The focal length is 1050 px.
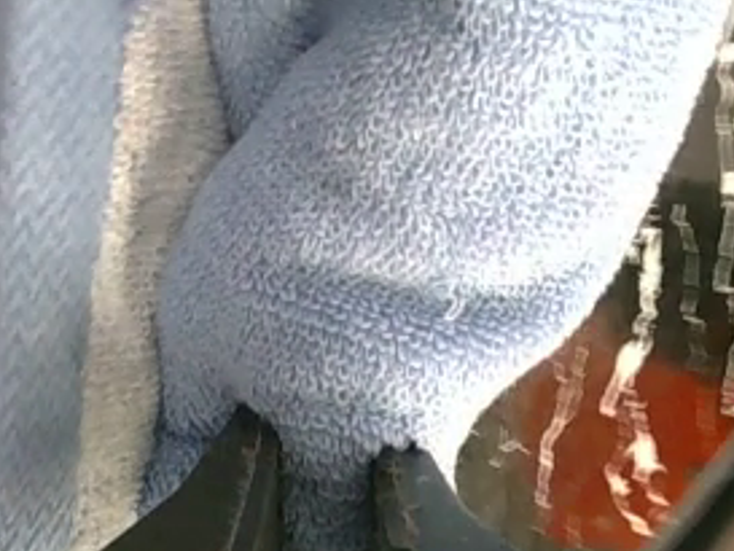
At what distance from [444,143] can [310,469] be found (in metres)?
0.042

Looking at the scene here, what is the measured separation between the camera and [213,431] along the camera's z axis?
13.7cm

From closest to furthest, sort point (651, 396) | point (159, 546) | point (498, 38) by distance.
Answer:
point (159, 546) < point (498, 38) < point (651, 396)

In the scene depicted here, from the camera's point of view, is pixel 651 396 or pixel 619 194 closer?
pixel 619 194

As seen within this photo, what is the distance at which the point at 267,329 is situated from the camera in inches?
4.85

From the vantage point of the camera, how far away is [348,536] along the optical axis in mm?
130

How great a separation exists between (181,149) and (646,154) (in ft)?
0.196

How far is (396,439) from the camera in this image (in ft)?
0.412

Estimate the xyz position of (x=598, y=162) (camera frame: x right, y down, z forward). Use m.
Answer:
(0.027, -0.013, 0.124)

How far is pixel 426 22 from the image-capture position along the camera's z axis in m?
0.116

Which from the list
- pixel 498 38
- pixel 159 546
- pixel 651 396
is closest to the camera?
pixel 159 546

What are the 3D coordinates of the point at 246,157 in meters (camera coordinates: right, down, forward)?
(-0.015, -0.014, 0.127)

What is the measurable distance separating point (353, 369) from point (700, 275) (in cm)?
19.1

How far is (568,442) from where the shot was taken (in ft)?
0.870

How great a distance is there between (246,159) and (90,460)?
0.146 ft

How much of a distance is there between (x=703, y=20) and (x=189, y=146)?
67 mm

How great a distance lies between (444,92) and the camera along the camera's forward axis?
116 mm

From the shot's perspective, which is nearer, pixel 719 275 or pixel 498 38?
pixel 498 38

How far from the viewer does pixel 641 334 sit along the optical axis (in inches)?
10.82

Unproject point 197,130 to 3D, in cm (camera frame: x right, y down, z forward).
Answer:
(-2.3, -1.9, 14.1)

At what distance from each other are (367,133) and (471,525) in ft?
0.147

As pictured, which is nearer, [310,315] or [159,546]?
[159,546]

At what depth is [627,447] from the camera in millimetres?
291
